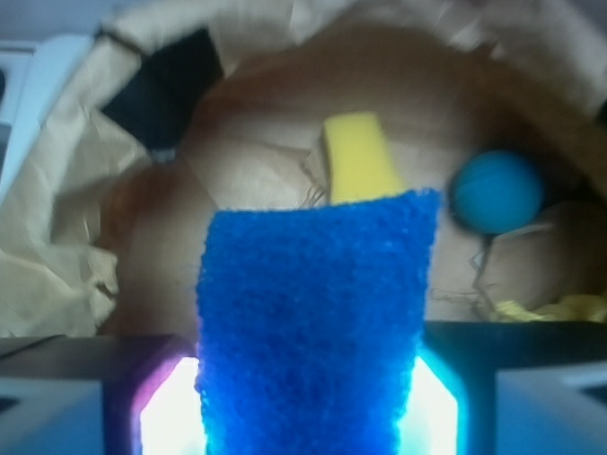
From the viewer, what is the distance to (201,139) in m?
0.190

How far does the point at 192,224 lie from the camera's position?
188 mm

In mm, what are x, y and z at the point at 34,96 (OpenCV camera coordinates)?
(-148, -73, 184)

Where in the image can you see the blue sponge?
(315,333)

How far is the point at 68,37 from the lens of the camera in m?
0.188

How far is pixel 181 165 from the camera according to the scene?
0.189 meters

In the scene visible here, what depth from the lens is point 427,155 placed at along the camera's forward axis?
19.7 centimetres

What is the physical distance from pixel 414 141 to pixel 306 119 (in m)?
0.059

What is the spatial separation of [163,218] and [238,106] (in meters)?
0.072

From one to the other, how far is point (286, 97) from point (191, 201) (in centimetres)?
7.5

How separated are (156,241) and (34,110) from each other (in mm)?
101

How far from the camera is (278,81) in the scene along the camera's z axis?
19.3 cm

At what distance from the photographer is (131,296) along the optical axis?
18.4 cm

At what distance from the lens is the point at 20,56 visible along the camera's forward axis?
0.184m

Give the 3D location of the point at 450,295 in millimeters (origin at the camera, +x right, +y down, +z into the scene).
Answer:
(78, 36, 195)
